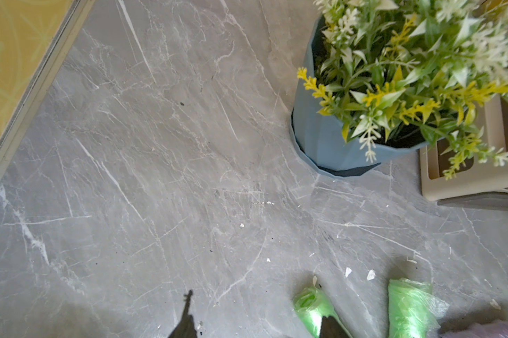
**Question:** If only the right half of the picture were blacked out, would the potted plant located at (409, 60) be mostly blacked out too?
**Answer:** yes

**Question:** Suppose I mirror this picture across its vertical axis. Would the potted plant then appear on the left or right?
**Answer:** left

